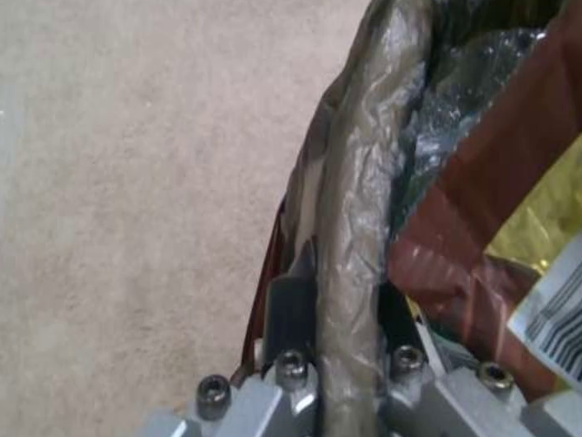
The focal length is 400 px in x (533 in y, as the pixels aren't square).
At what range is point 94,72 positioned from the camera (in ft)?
2.086

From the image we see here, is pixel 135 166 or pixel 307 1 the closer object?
pixel 135 166

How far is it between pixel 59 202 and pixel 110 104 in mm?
148

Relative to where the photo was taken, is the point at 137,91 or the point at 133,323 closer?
the point at 133,323

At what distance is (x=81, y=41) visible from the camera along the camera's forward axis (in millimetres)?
672

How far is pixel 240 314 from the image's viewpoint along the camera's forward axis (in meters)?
0.458

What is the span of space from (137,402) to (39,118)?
0.369 meters

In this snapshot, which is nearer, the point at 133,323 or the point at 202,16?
the point at 133,323

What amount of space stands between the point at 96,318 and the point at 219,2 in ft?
1.643

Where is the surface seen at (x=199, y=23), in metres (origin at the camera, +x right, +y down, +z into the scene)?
(-0.161, -0.257, 0.722)

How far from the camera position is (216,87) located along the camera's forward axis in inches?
25.18

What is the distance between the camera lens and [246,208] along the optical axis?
1.744 ft

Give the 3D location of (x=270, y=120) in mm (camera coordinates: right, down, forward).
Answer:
(-31, -110, 614)

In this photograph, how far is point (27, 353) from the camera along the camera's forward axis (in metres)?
0.418

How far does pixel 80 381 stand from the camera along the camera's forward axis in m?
0.408

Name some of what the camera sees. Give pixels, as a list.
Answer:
- red packet (523, 141)

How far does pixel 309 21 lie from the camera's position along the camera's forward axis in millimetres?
746

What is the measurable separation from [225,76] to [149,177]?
192 millimetres
